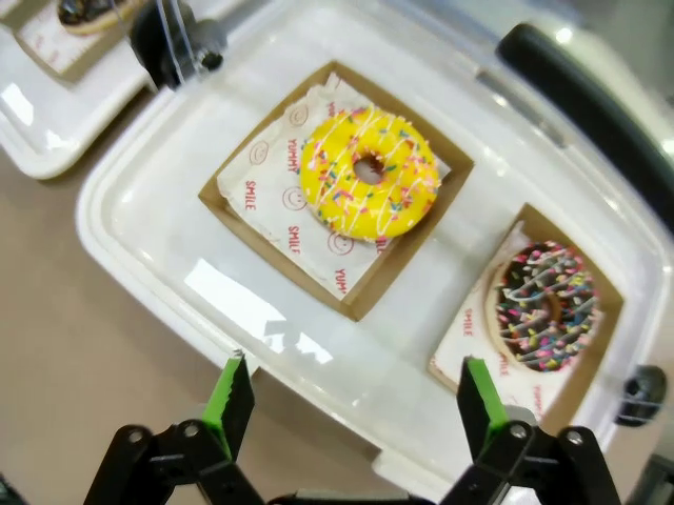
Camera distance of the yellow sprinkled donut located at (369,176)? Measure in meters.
0.266 meters
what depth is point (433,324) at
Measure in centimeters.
26.6 centimeters
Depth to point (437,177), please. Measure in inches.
9.9 inches
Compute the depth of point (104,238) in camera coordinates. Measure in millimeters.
227 millimeters
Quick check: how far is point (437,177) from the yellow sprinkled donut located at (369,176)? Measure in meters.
0.048 meters
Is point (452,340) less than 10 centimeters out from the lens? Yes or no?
no
